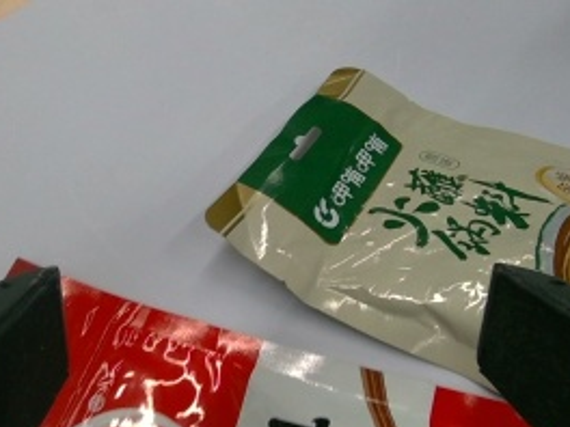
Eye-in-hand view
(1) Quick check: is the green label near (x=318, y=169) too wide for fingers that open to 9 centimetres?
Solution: No.
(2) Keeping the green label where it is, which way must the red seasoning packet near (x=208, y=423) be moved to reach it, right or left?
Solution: Right.
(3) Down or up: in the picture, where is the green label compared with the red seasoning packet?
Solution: Up.
